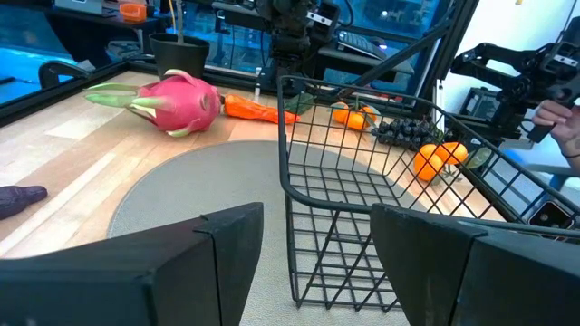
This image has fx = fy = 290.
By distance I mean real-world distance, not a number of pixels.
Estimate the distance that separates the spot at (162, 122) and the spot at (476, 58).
approx. 77.0 cm
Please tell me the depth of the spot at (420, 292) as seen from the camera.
approx. 7.9 cm
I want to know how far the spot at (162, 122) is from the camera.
approx. 46.6 cm
